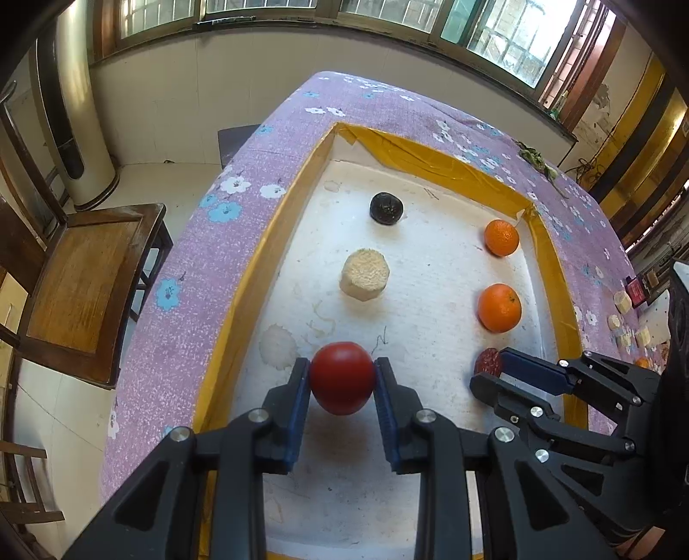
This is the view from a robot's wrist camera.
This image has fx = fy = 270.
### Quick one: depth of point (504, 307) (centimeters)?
15.6cm

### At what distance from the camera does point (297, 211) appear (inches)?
6.8in

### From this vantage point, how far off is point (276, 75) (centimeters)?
85.2cm

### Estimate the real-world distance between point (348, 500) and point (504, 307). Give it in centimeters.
15.3cm

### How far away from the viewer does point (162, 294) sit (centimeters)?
13.6cm

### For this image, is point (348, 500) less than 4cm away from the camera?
No

